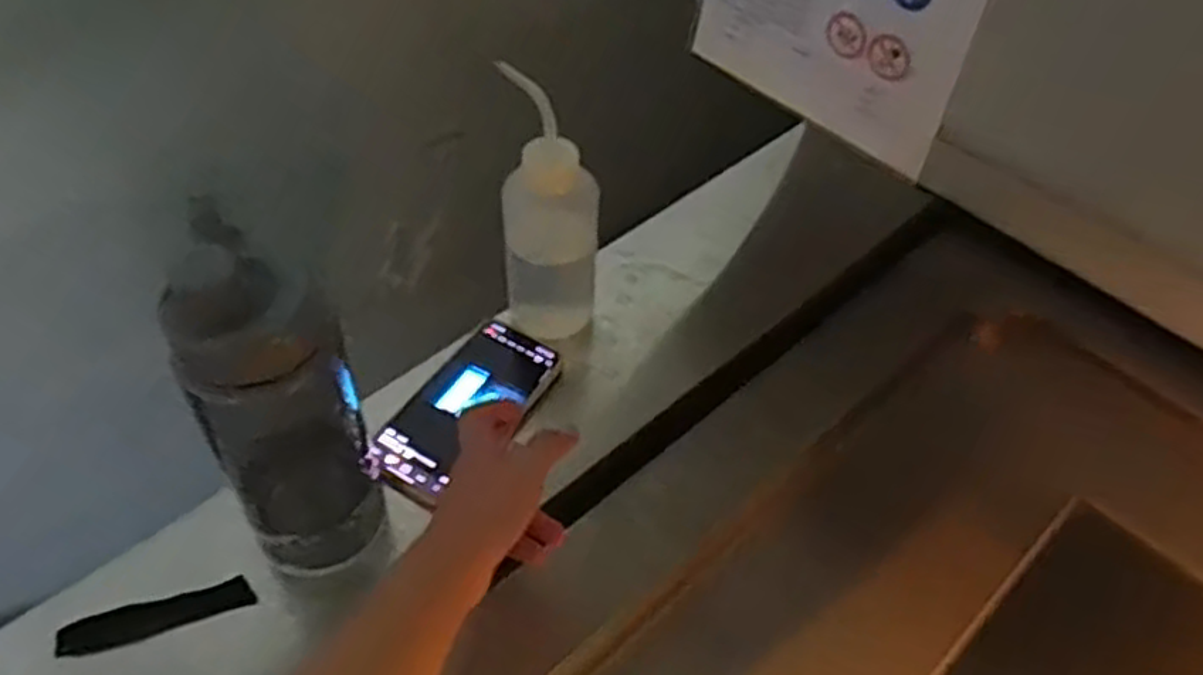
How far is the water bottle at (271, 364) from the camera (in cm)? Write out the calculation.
Endpoints: (191, 196), (368, 548)
Real span ≈ 24.0 cm
Apparent span = √((368 − 191)² + (548 − 196)²) = 394 px
Focal length ≈ 920 px
Depth = focal length × real span / apparent span = 920 × 24.0 / 394 = 56.0 cm
